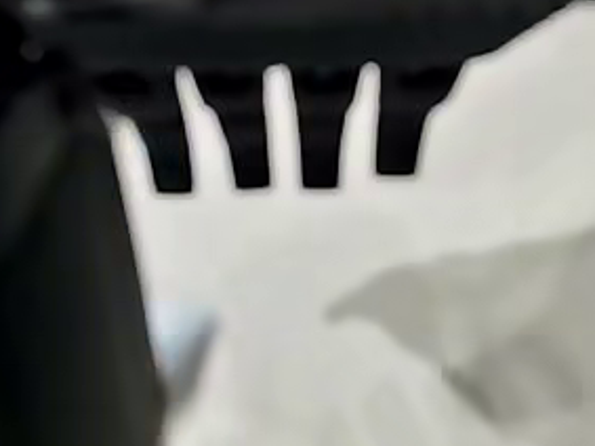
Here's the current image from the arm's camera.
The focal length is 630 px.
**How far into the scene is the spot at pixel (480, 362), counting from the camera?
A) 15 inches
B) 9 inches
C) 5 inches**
B)

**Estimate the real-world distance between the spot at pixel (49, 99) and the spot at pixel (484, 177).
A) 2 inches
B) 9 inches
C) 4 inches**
B)

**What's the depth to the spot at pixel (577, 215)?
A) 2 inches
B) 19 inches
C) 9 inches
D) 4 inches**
C)

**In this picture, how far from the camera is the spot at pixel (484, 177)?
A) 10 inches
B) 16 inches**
A)

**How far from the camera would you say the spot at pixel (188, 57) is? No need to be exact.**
3 inches

